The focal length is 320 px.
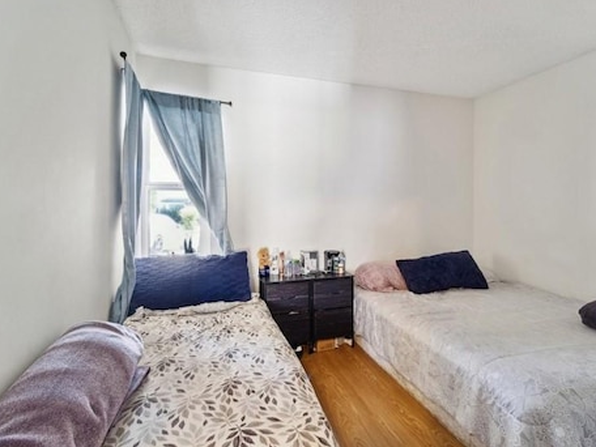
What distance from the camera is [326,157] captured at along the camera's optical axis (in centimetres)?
325

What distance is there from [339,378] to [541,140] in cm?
282

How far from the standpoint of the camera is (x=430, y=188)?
3.56 meters

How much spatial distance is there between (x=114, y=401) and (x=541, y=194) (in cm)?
348

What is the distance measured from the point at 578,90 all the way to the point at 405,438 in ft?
9.85

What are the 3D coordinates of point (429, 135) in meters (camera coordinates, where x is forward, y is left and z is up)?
(3.53, -1.51, 1.02)

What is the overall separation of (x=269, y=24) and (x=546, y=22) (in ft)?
6.29

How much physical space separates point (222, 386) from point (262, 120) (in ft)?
7.56

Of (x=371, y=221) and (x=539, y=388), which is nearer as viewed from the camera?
(x=539, y=388)

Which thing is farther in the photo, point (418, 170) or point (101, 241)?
point (418, 170)

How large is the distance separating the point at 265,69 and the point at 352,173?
1.30 metres

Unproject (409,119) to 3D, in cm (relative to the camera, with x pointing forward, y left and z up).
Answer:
(346, -126, 117)

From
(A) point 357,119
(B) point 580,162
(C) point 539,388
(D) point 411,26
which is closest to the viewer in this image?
(C) point 539,388

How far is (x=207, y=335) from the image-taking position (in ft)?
6.66

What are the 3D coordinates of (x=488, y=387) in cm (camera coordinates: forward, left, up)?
(157, -94, -80)

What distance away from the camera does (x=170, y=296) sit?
251 cm

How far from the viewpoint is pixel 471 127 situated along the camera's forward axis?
366 cm

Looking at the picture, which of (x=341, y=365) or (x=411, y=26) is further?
(x=341, y=365)

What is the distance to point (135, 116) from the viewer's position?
2254 millimetres

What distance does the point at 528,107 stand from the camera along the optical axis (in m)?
2.95

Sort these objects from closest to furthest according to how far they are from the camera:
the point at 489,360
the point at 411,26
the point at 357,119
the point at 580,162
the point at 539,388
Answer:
the point at 539,388
the point at 489,360
the point at 411,26
the point at 580,162
the point at 357,119

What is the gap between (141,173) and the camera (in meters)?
2.61

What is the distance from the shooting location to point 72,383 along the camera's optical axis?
104cm
